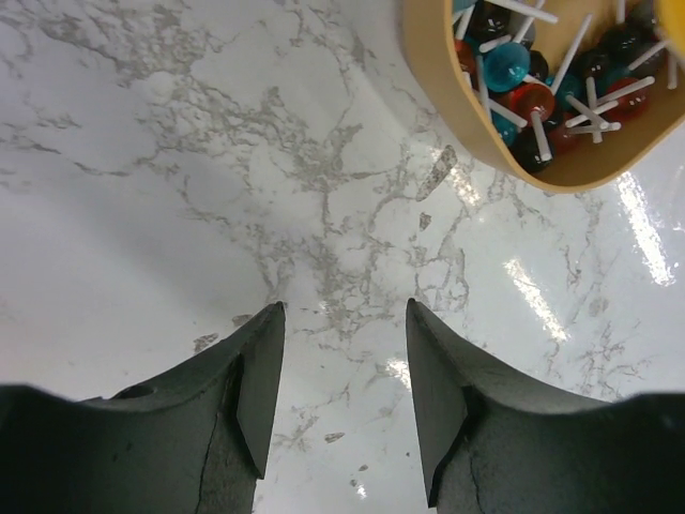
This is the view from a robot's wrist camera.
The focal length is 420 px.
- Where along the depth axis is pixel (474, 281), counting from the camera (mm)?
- It's about 209 millimeters away.
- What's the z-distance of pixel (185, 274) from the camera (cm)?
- Somewhere near 17.2 centimeters.
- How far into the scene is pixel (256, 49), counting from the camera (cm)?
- It's roughly 14.6 centimeters from the lens.
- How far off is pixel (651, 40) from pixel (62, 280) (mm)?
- Estimated: 245 millimeters.
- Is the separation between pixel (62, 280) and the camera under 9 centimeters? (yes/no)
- No
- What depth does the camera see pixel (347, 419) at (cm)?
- 22.4 centimeters from the camera.
